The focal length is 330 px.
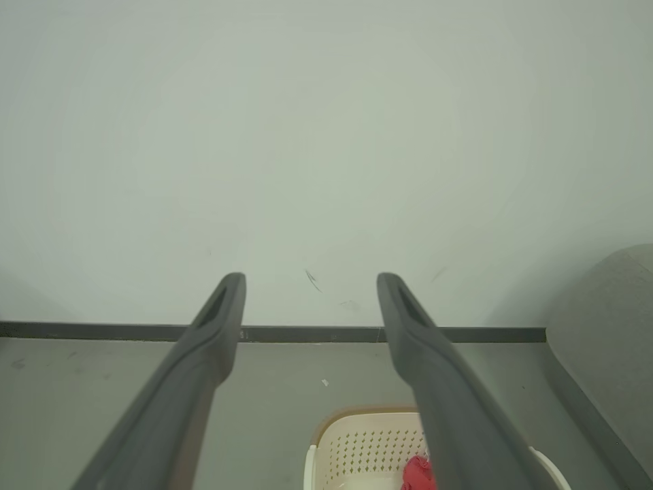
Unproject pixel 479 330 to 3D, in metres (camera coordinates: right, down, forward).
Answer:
(0.353, 0.196, 0.764)

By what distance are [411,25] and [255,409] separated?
0.66 metres

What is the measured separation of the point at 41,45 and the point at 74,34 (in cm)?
5.5

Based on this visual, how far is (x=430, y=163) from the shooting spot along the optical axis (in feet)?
1.80

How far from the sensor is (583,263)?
0.67 meters

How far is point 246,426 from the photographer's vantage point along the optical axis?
556mm

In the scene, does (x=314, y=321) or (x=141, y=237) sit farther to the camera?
(x=314, y=321)

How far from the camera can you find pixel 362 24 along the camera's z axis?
0.44 m

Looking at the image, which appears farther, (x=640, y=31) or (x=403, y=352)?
(x=640, y=31)

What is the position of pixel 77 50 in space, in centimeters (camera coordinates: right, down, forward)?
(-35.5, -27.8, 44.0)

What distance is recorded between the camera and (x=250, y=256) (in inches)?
24.83

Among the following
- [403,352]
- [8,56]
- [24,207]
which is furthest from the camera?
[24,207]

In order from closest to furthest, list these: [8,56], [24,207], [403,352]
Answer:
[403,352]
[8,56]
[24,207]

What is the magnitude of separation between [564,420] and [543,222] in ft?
1.23

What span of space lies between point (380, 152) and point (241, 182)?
0.775 ft

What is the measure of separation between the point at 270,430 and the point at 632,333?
573 millimetres

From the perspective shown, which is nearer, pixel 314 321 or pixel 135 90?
pixel 135 90

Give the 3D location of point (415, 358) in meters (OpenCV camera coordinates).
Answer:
(0.022, 0.028, 0.081)

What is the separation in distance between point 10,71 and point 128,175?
220mm

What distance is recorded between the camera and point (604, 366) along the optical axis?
50.3cm

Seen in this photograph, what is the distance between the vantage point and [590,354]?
0.53m

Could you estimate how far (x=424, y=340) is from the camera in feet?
0.26

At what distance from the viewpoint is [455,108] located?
1.649 ft
